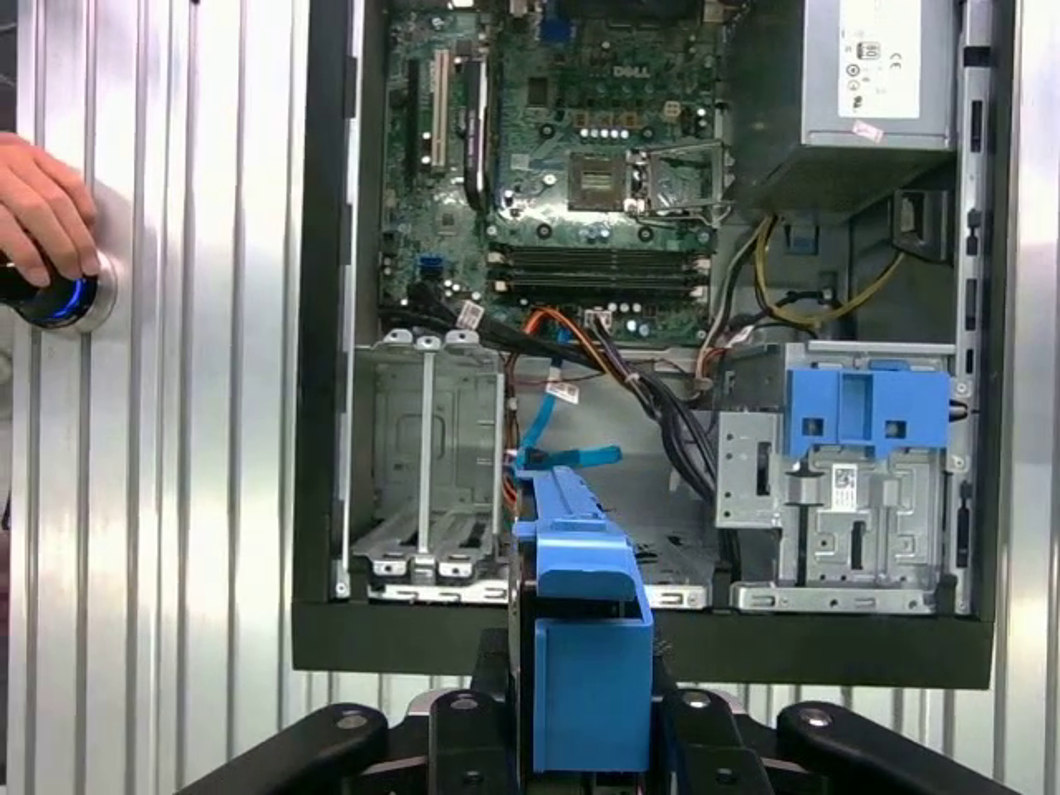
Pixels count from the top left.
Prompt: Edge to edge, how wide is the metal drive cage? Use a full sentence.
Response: To grasp the metal drive cage, the gripper must open about 11.9 centimeters.

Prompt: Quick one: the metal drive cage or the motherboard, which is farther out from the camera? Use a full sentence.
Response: In terms of distance to the camera, between the motherboard and the metal drive cage the larger belongs to the motherboard.

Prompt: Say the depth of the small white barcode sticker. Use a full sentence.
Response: Looking through the camera, the small white barcode sticker is about 33.9 centimeters away.

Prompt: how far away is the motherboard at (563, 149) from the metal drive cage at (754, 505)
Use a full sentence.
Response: The distance of the metal drive cage from the motherboard is about 29.6 centimeters.

